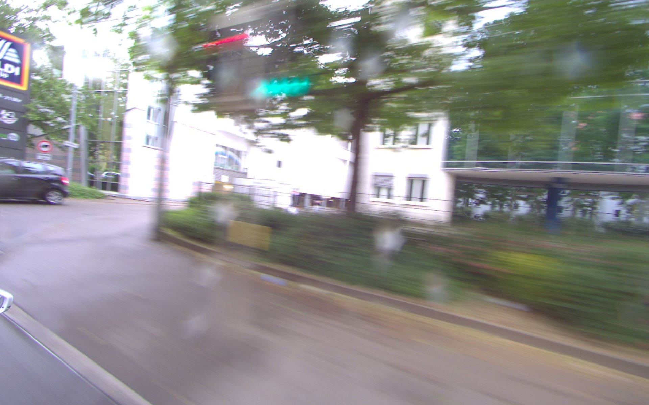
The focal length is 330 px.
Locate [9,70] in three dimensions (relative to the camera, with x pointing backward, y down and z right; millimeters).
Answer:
(-16545, -6728, -15699)

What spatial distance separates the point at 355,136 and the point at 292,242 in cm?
246

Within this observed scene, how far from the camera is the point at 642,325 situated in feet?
13.3

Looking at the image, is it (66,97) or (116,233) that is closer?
(116,233)

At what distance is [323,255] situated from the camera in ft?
18.8

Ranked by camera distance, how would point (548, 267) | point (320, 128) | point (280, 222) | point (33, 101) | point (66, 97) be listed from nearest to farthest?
point (548, 267), point (320, 128), point (280, 222), point (33, 101), point (66, 97)

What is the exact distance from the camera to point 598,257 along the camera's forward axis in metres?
4.59

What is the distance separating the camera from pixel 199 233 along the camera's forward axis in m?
7.27

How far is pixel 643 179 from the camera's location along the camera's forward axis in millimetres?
14331

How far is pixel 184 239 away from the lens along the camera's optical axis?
755 centimetres

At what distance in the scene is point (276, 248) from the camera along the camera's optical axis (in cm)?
627

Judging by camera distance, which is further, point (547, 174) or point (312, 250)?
point (547, 174)

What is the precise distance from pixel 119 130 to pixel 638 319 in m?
26.7

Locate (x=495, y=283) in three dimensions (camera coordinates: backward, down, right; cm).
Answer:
(-488, 101, 248)

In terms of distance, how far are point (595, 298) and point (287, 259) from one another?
14.5 feet

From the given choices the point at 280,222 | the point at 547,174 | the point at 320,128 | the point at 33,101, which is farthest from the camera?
the point at 33,101

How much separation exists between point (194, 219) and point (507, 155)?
316 inches

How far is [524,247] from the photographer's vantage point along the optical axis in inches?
198

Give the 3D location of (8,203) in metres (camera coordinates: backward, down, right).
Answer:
(-12.18, -0.31, -11.59)

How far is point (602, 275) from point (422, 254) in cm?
236

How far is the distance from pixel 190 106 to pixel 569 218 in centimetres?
1902

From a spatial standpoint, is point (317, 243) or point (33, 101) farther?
point (33, 101)

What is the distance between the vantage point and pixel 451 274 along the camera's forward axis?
526 centimetres
